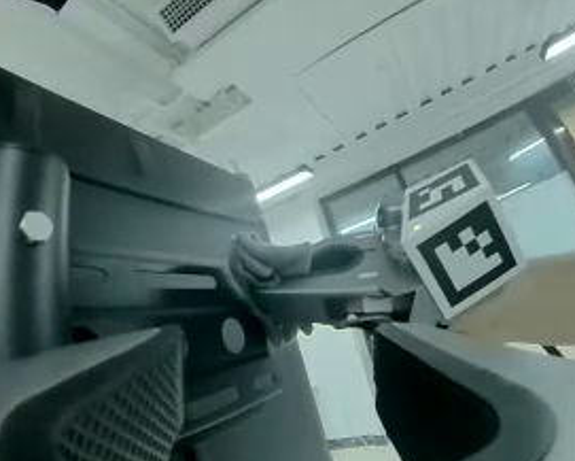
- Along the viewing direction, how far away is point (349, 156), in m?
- 3.46 meters
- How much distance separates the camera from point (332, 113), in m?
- 2.71 meters
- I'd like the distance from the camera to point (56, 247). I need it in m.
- 0.12 meters
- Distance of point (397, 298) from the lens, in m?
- 0.21 meters
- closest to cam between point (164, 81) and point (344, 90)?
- point (164, 81)
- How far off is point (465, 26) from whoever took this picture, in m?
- 1.97 meters
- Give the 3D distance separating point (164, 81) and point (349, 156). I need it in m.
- 2.38 meters
